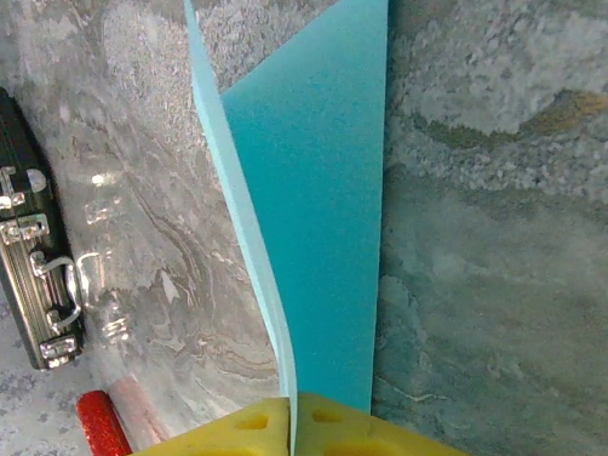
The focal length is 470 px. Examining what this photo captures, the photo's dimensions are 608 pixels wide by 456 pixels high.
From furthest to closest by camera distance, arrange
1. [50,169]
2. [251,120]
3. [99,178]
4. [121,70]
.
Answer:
[50,169], [99,178], [121,70], [251,120]

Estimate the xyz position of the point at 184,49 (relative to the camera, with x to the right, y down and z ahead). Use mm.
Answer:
(-40, -60, 158)

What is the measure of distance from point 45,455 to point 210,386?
56.9 cm

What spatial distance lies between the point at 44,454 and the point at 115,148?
593 mm

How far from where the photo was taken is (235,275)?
176 mm

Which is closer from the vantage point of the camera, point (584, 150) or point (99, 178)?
point (584, 150)

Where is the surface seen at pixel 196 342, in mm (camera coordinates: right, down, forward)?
(-54, 58, 235)

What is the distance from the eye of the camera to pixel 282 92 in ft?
0.366

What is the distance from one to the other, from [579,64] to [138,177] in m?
0.211

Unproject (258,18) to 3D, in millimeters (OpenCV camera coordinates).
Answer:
(-12, -53, 121)

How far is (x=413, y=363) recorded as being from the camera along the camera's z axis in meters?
0.110

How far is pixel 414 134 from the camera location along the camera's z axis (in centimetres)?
9.2

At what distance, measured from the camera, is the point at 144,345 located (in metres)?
0.336

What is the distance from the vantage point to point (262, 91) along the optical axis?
11.6 centimetres

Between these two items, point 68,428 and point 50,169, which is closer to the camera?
point 50,169

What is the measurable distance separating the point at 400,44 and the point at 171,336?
22.6cm

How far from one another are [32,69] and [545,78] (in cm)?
43.6

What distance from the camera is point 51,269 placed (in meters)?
0.492

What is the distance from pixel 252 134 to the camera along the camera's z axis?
120 millimetres

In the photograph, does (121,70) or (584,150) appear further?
(121,70)

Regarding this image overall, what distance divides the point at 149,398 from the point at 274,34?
13.29 inches

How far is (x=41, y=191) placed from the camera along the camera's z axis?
1.447 ft

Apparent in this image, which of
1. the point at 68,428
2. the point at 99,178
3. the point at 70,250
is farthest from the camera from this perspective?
the point at 68,428
